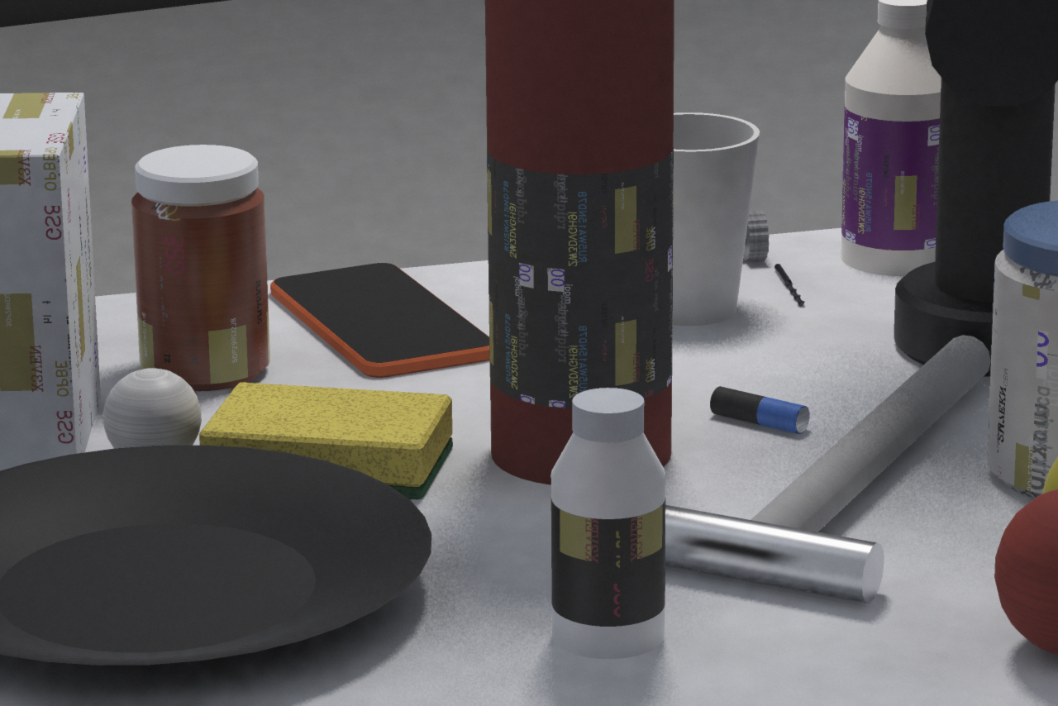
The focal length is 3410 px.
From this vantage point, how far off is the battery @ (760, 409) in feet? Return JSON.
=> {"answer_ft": 5.5}
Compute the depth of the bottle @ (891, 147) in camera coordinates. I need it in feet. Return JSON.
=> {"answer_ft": 6.2}
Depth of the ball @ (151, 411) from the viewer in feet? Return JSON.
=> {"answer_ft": 5.3}
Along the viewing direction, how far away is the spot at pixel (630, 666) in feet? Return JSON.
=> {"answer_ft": 4.7}
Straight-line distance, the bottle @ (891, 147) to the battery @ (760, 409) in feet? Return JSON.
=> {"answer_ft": 0.9}
